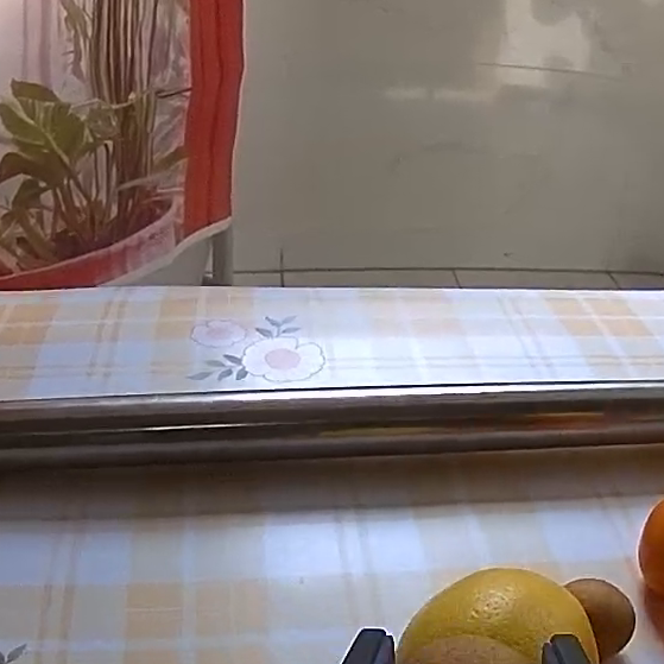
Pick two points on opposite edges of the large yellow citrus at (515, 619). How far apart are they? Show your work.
Real size ~ 4.9 cm
Endpoints: (412, 619), (588, 619)
Size in pixels = 588 - 412 = 176 px
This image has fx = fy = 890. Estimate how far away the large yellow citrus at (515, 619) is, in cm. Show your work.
Distance = focal length * real size / size in pixels = 890 * 4.9 / 176 = 24.8 cm
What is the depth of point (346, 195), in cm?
142.2
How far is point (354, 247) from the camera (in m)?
1.484
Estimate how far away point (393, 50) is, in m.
1.290
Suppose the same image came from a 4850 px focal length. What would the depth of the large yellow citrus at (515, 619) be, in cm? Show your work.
Distance = focal length * real size / size in pixels = 4850 * 4.9 / 176 = 135.0 cm
